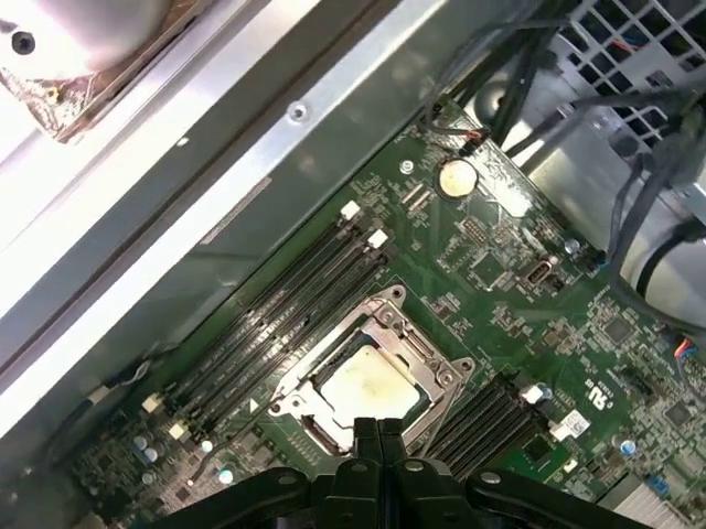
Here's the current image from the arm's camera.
1. Distance of the surface at (142, 206) from the lens (cm)? A rough figure will do.
9 centimetres
2. Going by depth from the camera, is the surface at (397, 447) the nearer one relative to the surface at (218, 481)? True or false?
true
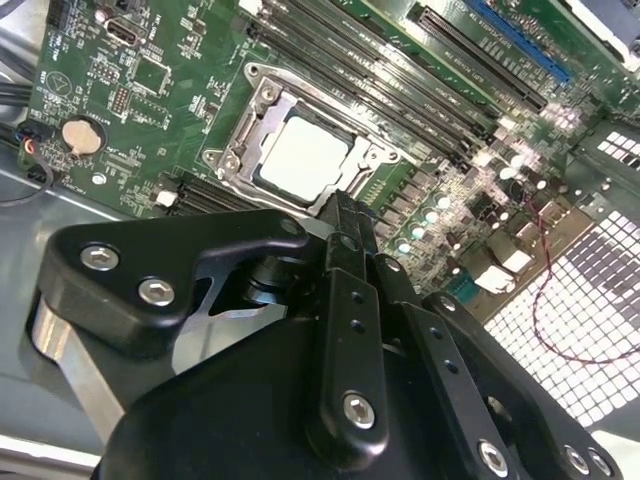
3. Distance of the surface at (362, 259) from the lens (cm)? A rough figure will do.
12 centimetres
4. Going by depth from the camera, is the surface at (77, 160) the nearer one relative to the surface at (474, 404)? True or false?
false
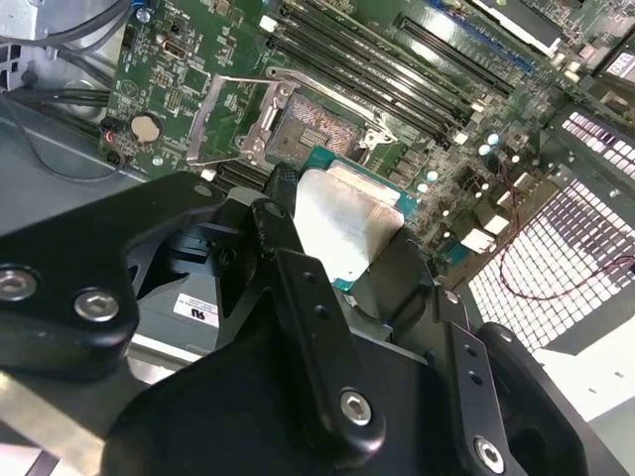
5. Distance of the surface at (533, 365) from the lens (cm)? A rough figure will do.
10 centimetres
6. Going by depth from the camera, is the surface at (121, 116) the nearer one relative to the surface at (463, 54)? True or false?
false
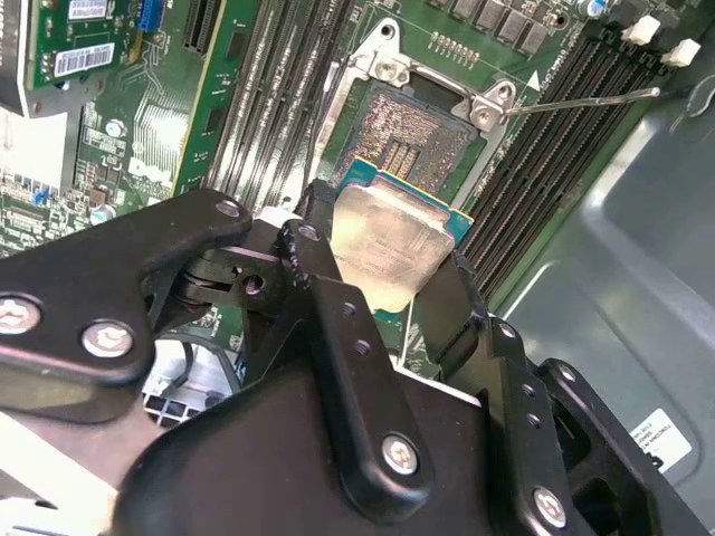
7. Distance of the surface at (53, 187) from the lens (cm)? A rough figure will do.
20 centimetres
8. Going by depth from the camera, is the surface at (274, 249) the nearer one relative to the surface at (85, 127)? True or false?
true
